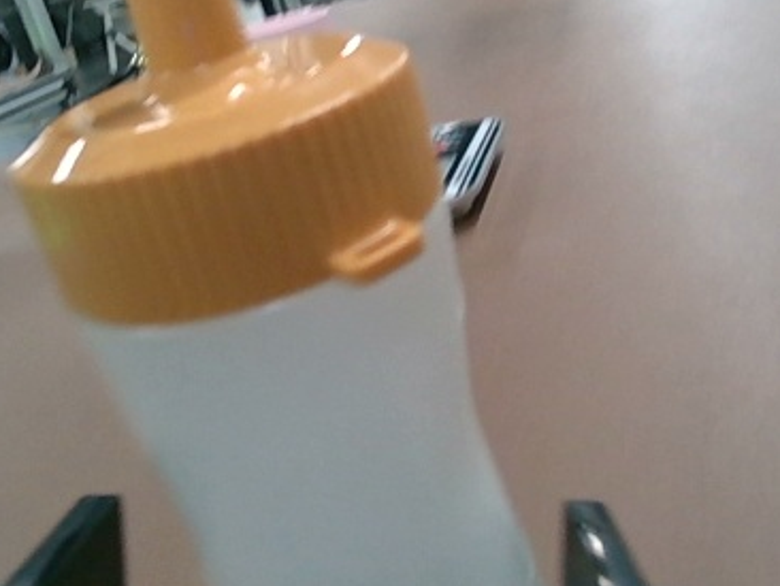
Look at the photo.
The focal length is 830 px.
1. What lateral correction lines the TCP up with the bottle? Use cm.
left by 0.7
